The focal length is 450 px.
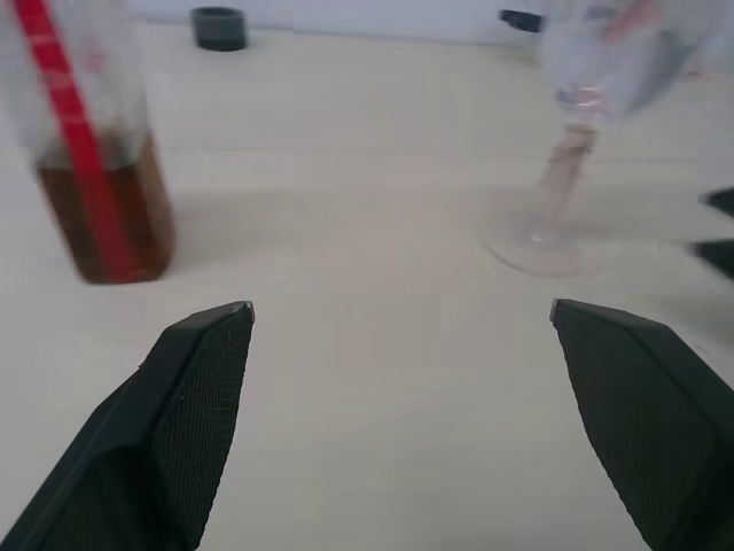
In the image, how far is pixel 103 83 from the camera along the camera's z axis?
17.5cm

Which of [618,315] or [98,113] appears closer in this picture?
[618,315]

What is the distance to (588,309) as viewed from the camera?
0.090 m

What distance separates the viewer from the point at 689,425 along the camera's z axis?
0.202ft

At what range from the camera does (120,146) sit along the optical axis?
7.52 inches

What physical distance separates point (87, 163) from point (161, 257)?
0.057 metres

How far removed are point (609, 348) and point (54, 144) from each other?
8.20 inches

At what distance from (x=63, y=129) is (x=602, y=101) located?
242mm

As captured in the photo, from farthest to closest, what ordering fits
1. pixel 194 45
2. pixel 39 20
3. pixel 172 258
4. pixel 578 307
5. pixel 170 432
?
pixel 194 45, pixel 172 258, pixel 39 20, pixel 578 307, pixel 170 432

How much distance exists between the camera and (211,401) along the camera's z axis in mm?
76

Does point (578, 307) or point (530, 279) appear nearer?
point (578, 307)

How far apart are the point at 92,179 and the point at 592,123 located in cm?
24.3

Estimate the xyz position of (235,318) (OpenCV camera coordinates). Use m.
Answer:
(-0.026, 0.008, 0.091)

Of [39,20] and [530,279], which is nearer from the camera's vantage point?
[39,20]

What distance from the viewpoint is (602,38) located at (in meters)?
0.205

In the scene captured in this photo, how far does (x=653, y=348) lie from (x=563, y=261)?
0.720ft

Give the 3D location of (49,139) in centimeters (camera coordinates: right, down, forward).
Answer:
(-12.7, -5.6, 17.9)

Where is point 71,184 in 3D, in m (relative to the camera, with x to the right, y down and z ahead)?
(-0.126, -0.040, 0.191)

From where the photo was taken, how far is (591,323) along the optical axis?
0.088 m

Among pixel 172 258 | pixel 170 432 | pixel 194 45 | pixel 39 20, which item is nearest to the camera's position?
pixel 170 432

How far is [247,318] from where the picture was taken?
100mm

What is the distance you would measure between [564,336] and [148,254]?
0.195 meters

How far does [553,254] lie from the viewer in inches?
11.02
